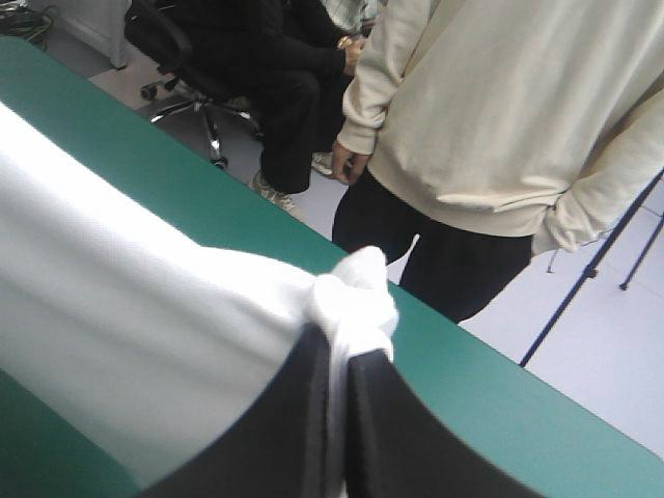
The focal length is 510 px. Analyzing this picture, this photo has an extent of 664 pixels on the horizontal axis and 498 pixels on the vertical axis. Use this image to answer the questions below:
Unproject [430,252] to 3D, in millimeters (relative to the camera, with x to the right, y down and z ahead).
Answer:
(201, 56, 1040)

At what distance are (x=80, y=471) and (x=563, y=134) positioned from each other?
72.5cm

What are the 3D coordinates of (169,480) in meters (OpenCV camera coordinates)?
(-0.019, 0.030, 0.061)

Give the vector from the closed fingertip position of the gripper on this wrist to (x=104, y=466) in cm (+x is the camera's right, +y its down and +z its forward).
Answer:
(-20.8, 18.8, 35.0)

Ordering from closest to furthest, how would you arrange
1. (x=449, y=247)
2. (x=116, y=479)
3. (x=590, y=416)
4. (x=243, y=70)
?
(x=116, y=479), (x=590, y=416), (x=449, y=247), (x=243, y=70)

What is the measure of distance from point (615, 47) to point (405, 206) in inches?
17.64

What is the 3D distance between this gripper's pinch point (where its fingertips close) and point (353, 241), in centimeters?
100.5

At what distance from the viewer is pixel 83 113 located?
839 mm

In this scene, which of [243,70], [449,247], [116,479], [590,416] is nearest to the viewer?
[116,479]

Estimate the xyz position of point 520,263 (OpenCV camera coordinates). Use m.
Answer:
(0.359, 0.072, 0.977)

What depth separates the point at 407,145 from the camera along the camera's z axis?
893 millimetres

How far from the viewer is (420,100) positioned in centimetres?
84.0

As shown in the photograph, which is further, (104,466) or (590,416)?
(590,416)

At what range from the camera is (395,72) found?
86.3cm

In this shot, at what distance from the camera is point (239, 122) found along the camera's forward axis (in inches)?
97.61

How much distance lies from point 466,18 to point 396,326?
452 mm

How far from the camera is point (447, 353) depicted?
0.692 m

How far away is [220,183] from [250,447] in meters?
0.767

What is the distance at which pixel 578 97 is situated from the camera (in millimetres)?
714

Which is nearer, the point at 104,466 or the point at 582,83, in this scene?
the point at 104,466

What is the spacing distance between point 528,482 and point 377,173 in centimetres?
57.1

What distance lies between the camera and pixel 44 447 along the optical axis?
46.9 centimetres

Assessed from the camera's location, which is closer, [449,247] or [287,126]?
[449,247]

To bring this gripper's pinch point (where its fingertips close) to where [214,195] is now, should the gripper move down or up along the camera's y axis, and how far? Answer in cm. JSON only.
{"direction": "up", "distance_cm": 7.8}

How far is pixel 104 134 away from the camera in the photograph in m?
0.816

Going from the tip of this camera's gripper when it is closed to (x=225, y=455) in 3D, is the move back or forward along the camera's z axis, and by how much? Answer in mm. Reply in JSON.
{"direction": "back", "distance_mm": 54}

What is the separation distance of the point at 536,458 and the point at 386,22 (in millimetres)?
660
